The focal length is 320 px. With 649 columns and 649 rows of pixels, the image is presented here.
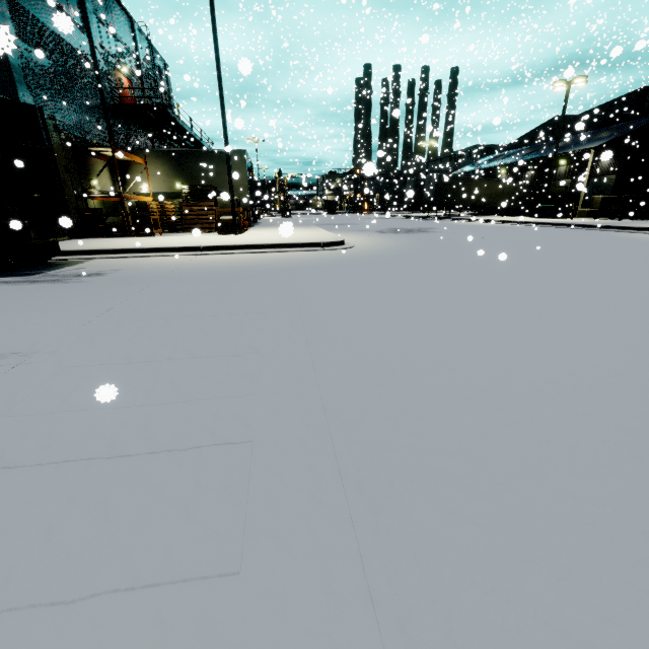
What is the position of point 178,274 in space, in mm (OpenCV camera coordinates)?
(-3523, -1215, 7855)

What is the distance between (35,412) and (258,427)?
1.76 m

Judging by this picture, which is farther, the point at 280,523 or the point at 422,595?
the point at 280,523

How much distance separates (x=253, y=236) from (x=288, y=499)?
14293mm

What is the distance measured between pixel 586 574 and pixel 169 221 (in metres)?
23.8

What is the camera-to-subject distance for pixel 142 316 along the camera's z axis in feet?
15.4

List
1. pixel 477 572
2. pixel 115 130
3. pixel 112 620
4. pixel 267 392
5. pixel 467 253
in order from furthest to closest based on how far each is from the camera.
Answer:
pixel 115 130 → pixel 467 253 → pixel 267 392 → pixel 477 572 → pixel 112 620

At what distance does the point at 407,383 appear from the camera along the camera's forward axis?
2795 mm

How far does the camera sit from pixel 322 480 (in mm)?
1817

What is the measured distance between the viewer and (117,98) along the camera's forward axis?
70.9 ft

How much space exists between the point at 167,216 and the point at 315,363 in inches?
831

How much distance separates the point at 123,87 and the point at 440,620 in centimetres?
2866

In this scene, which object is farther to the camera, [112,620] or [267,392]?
[267,392]

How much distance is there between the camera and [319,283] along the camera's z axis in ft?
21.6

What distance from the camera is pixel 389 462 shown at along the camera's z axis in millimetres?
1938

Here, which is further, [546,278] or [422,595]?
[546,278]

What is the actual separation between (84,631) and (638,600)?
2.07m

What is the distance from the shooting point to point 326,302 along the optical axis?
5215 millimetres

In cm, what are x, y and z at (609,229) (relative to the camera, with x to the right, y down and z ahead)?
(1528, -508, 1738)

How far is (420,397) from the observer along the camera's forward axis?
8.53 ft

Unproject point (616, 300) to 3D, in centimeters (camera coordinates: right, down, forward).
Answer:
(454, -37, 505)

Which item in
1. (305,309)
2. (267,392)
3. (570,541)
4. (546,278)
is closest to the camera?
(570,541)

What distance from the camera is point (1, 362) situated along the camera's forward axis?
10.8 feet
